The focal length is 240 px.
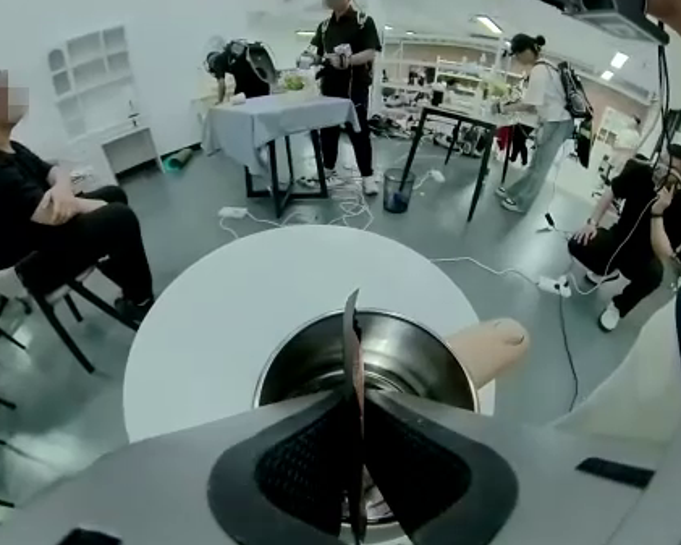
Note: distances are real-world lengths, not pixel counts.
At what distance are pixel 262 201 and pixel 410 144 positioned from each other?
2452mm

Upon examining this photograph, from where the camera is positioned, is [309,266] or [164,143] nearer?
[309,266]

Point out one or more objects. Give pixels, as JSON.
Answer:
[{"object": "thin dark tea bag", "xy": [353, 342]}, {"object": "handle", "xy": [486, 345]}]

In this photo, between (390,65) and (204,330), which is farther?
(390,65)

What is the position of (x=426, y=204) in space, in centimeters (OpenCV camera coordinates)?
(76.6, -61.6, 208.7)

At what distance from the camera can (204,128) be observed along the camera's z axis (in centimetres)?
175.6

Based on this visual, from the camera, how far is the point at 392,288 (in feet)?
1.390

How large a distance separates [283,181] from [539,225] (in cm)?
249.0

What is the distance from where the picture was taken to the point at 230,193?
7.753ft

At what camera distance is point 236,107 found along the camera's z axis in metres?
1.428

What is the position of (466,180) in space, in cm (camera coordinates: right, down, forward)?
(141.9, -105.5, 248.7)

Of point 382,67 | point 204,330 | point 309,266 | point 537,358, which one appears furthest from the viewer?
point 382,67

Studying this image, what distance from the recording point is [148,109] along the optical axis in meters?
2.695

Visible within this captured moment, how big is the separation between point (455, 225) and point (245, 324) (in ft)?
6.250

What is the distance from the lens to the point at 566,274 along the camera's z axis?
1453 millimetres

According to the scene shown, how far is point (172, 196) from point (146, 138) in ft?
5.303

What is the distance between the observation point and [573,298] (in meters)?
1.299

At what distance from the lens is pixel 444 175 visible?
8.400ft
